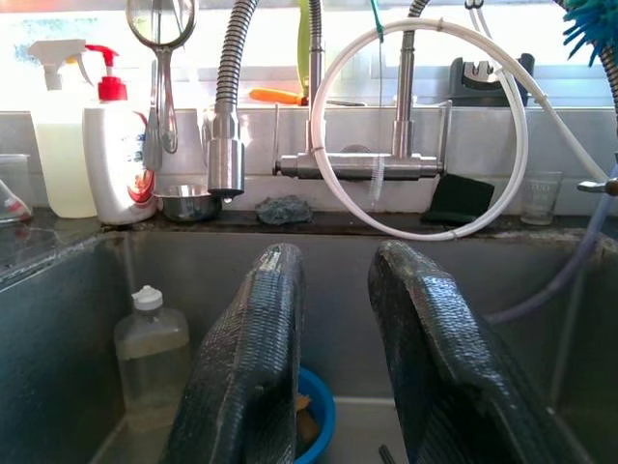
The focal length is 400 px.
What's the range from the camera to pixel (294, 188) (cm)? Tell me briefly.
46.7 centimeters, roughly.
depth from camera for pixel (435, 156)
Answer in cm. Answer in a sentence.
I'd say 43.5 centimeters.
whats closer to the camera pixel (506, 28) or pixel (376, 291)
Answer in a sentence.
Pixel (376, 291) is nearer.
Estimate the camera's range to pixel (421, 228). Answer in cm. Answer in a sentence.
It's about 42.8 centimeters away.
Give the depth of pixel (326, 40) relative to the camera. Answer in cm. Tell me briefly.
44.6 centimeters from the camera.
